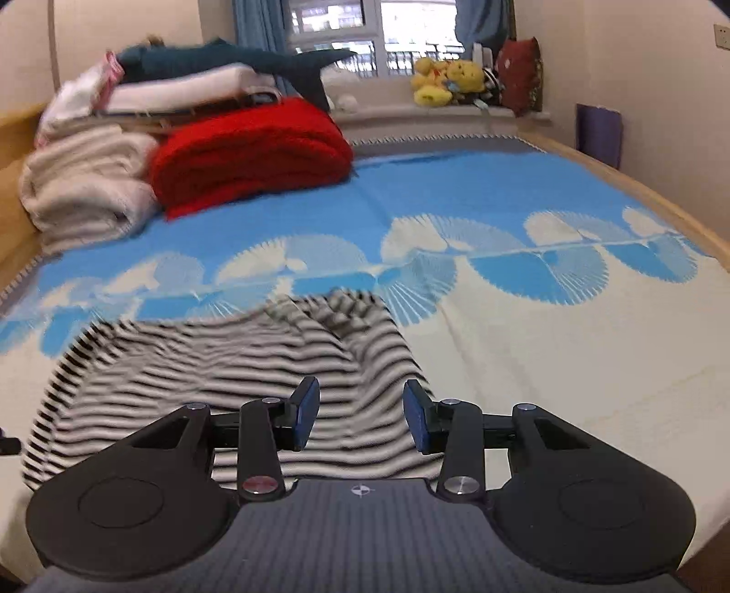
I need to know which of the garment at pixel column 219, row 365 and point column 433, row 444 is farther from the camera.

The garment at pixel column 219, row 365.

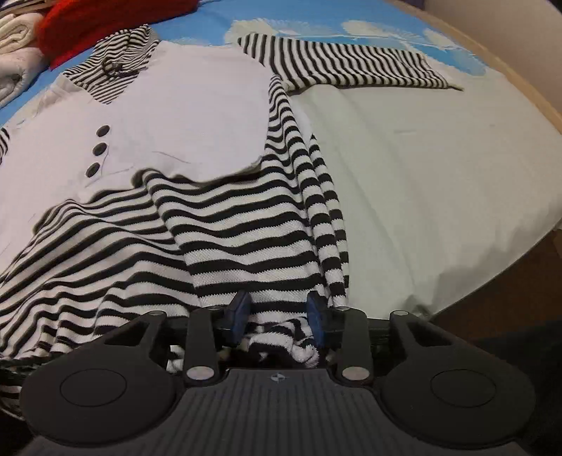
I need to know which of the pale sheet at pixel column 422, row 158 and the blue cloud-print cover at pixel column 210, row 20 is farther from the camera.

The blue cloud-print cover.

